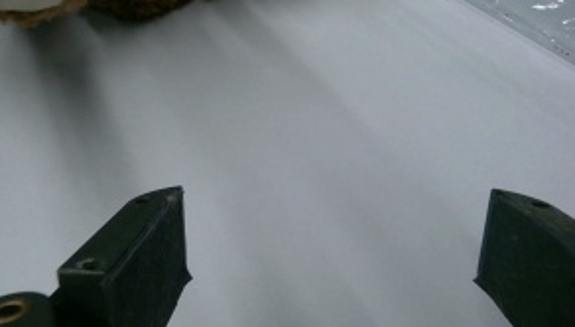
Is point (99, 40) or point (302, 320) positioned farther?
point (99, 40)

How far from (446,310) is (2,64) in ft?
0.957

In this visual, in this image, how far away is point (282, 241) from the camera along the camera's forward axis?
163mm

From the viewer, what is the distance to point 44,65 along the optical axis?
10.49 inches

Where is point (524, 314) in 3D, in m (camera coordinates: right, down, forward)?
(0.046, 0.029, 0.080)

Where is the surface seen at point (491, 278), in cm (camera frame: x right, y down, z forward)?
(4.5, 2.5, 9.2)

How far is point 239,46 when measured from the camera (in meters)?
0.247

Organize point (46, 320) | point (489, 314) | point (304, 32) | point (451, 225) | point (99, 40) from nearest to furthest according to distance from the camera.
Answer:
point (46, 320)
point (489, 314)
point (451, 225)
point (304, 32)
point (99, 40)

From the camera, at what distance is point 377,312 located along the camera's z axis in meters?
0.141

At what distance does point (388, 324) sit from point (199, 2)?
0.233m

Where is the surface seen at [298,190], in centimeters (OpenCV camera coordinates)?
(0.5, 1.1, 17.7)

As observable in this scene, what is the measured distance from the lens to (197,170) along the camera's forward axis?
0.635ft

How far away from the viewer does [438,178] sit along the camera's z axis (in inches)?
6.68

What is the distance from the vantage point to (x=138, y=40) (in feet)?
0.879

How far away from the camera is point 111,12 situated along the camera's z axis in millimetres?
288

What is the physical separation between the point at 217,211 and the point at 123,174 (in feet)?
0.178

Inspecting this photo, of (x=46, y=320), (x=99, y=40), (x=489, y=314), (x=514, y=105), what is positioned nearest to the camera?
(x=46, y=320)

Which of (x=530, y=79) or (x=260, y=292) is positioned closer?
(x=260, y=292)

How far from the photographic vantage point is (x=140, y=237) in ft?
0.251

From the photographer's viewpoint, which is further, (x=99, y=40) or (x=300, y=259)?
(x=99, y=40)

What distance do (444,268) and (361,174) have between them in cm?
5.0

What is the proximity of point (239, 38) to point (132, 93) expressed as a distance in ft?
0.223

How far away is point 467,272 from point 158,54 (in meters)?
0.204
